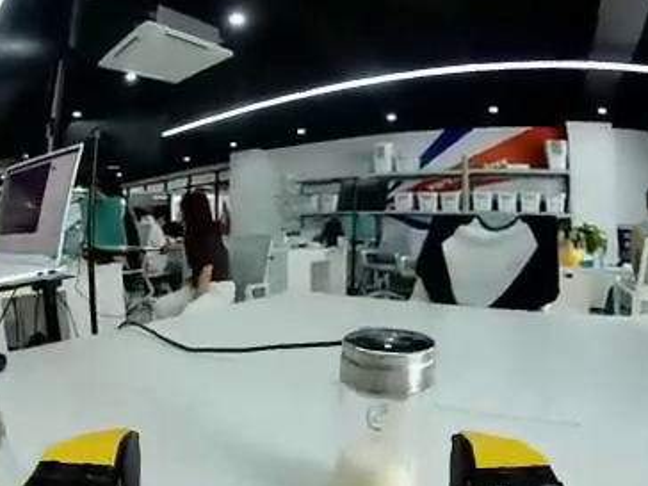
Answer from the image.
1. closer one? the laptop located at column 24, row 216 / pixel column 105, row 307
the laptop located at column 24, row 216
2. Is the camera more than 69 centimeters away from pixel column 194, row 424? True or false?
false
